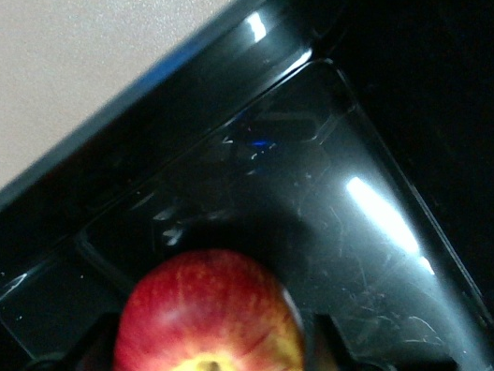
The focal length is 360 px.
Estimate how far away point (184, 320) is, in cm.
12.0
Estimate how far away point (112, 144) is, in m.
0.090
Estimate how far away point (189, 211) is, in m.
0.179
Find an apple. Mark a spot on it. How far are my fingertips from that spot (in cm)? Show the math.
Where the fingertips would meet: pixel (216, 340), depth ≈ 16.4 cm
Apple: pixel (209, 349), depth ≈ 12.0 cm
Ahead = object depth − fingertip depth = 12.0 − 16.4 = -4.4 cm
Right of the fingertips ≈ 0.0 cm
Down from the fingertips ≈ -1.4 cm
Distance = √(ahead² + right² + down²) = √((-4.4)² + 0.0² + (-1.4)²) = 4.6 cm
